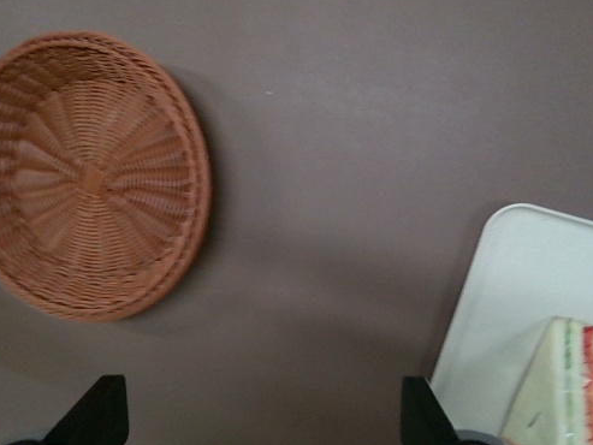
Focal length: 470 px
Q: How far must I translate sideways so my jaws align with the basket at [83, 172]? Measure in metres. No need to be exact. Format: JSON Count right as positive.
A: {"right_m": -0.23}
Q: Lateral offset, tool tip to the sandwich? Measure in metres. No need to be exact. Format: JSON Positive means right.
A: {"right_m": 0.25}
Q: from the fingertips, is the tray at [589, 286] under 0.18 metres away
Format: JSON
A: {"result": false}
Q: What's the along-axis gap between the gripper tips and the basket? Measure in metres. No need to be exact. Format: JSON
A: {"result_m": 0.36}
Q: Give the along-axis distance from the fingertip plane to the sandwich. Measure in metres. No need to be exact. Format: JSON
A: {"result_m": 0.23}
